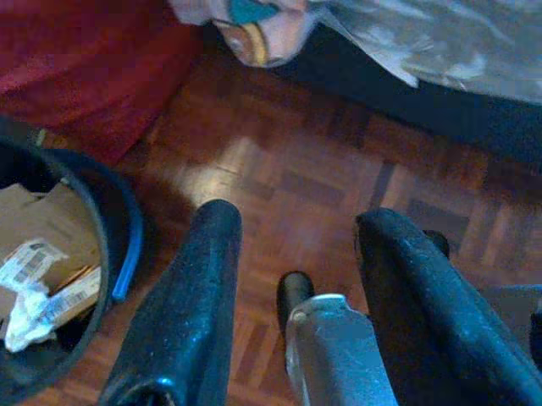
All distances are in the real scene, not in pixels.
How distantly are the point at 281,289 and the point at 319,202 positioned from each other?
0.177m

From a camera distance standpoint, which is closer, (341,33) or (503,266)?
(341,33)

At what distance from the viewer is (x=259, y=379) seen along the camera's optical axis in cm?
64.6

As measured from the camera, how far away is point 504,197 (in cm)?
65.7

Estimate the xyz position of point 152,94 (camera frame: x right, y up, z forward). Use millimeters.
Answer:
(-200, 186, 571)

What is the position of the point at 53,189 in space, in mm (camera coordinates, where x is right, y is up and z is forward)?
(-284, 21, 446)

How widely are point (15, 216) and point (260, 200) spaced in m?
0.380

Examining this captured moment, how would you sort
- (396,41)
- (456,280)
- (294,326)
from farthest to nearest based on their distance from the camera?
1. (396,41)
2. (294,326)
3. (456,280)

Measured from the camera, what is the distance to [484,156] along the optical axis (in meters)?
0.658

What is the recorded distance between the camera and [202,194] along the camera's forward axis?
65.4 cm

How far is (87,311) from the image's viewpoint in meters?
0.462

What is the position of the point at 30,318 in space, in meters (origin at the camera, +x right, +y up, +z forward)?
(-0.320, -0.150, 0.455)

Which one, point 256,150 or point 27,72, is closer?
point 27,72

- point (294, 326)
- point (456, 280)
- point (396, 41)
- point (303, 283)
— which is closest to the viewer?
point (456, 280)

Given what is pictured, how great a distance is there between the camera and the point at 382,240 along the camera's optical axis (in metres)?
0.081

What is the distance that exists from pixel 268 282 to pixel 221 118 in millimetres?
324

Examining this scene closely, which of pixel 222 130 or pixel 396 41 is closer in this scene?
pixel 396 41

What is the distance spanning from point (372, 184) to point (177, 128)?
0.387m

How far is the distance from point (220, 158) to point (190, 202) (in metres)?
0.101

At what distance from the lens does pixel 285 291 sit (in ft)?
1.966

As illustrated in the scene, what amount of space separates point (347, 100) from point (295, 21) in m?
0.365

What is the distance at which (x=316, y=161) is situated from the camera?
65.5 centimetres

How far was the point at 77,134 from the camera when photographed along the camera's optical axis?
1.690ft
